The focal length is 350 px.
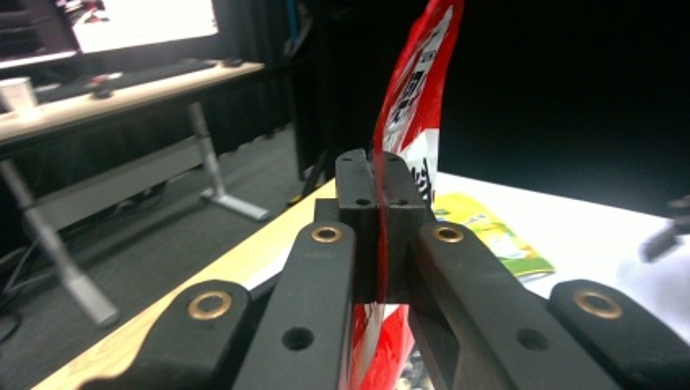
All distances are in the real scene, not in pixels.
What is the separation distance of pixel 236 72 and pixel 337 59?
38.5cm

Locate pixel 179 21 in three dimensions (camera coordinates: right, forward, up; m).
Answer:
(-0.692, 1.480, 0.731)

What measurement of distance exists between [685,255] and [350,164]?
53.5 cm

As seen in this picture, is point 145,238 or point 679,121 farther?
point 145,238

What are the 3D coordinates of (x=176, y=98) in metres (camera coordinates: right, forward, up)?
(-0.523, 1.100, 0.301)

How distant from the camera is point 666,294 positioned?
15.15 inches

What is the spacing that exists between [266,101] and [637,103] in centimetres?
233.4

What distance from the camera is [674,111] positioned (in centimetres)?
60.1

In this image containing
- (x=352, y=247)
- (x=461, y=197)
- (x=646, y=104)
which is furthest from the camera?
(x=646, y=104)

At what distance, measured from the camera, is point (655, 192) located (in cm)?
65.2

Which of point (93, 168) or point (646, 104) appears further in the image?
point (93, 168)

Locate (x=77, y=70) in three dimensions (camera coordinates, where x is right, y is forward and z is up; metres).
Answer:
(-0.978, 1.284, 0.455)

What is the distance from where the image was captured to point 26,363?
3.732 feet

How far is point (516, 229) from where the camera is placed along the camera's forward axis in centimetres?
50.3

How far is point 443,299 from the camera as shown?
0.07 metres

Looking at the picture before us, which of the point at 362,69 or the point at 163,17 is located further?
the point at 163,17

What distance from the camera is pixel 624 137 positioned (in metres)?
0.66

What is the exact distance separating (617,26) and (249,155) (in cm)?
218.3

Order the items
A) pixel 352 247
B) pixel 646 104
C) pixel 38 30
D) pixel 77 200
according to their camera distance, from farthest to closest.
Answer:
pixel 77 200, pixel 38 30, pixel 646 104, pixel 352 247

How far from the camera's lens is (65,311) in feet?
4.32

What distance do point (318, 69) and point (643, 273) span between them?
49.37 inches

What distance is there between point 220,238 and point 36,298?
724 mm

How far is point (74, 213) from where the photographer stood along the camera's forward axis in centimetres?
138.3
